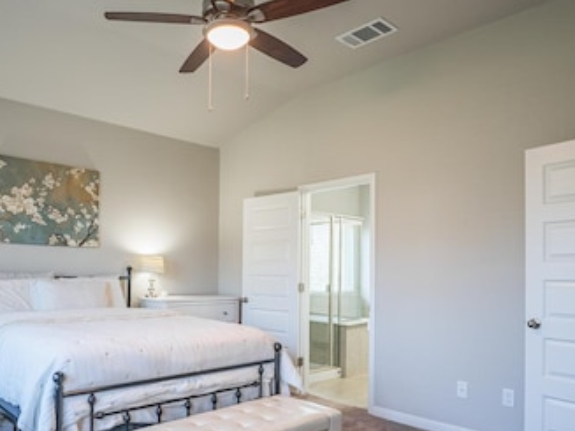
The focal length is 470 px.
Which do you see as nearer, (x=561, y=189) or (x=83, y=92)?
(x=561, y=189)

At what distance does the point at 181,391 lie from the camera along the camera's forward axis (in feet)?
9.10

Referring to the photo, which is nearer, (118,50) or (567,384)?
(567,384)

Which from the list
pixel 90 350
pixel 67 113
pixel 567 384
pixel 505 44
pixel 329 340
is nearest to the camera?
pixel 90 350

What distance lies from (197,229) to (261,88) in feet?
6.18

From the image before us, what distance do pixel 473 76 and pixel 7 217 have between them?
428cm

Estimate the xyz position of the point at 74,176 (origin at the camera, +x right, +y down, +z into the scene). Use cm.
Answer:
(-225, -40, 474)

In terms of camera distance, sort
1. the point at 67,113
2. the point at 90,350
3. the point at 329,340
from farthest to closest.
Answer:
the point at 329,340 → the point at 67,113 → the point at 90,350

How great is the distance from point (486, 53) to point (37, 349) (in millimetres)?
3897

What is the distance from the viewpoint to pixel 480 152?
399 centimetres

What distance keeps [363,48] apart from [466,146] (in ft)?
4.13

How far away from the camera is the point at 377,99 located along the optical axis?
4672 millimetres

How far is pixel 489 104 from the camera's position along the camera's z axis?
399cm

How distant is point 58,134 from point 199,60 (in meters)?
2.27

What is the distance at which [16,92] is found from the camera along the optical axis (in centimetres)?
427

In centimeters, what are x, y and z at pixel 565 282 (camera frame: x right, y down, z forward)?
(181, 46, 333)

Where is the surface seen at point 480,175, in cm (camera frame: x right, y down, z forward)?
(149, -29, 397)

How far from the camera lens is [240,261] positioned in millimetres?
5832

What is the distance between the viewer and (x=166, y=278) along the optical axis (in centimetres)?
549

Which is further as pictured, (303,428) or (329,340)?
(329,340)

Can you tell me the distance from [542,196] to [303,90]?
2.70 m

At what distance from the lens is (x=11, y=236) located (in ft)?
13.9

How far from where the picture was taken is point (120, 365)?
8.15ft
